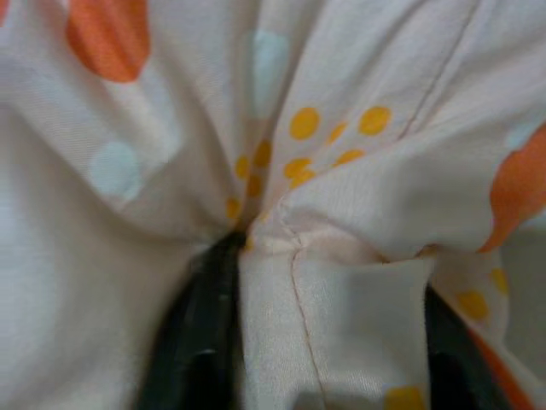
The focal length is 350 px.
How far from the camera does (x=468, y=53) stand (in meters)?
0.069

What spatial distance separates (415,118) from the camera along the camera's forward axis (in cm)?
7.5

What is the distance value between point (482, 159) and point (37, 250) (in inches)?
3.53

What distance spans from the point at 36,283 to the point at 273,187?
2.13 inches

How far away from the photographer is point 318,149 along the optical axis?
84 millimetres

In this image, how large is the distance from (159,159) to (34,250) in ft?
0.092

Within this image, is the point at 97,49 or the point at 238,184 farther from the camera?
the point at 238,184

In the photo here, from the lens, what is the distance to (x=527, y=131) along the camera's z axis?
7.2 cm

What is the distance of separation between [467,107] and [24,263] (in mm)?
90

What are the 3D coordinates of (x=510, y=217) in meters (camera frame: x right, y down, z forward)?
(0.054, 0.004, 0.079)

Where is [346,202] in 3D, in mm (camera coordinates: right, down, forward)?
(16, 0, 75)

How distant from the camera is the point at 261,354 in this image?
70mm

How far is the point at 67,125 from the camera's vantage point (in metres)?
0.064

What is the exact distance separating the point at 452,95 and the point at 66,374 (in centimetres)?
9.2

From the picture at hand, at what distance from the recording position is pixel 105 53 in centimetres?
6.4

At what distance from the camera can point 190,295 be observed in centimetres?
7.6

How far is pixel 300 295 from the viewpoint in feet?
0.232

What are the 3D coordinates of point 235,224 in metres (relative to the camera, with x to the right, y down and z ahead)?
(-0.011, 0.006, 0.093)
